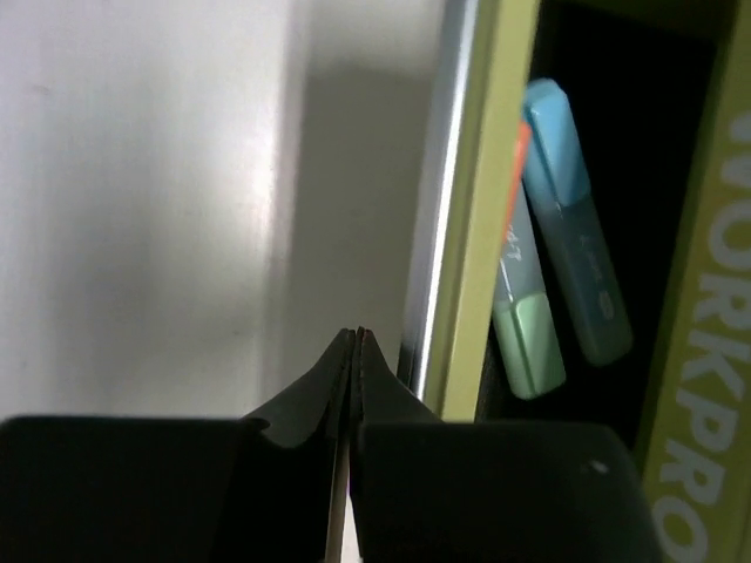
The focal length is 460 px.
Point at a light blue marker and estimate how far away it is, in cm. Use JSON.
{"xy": [556, 178], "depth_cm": 16.5}
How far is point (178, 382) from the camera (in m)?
0.235
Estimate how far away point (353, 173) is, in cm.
24.3
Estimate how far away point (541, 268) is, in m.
0.184
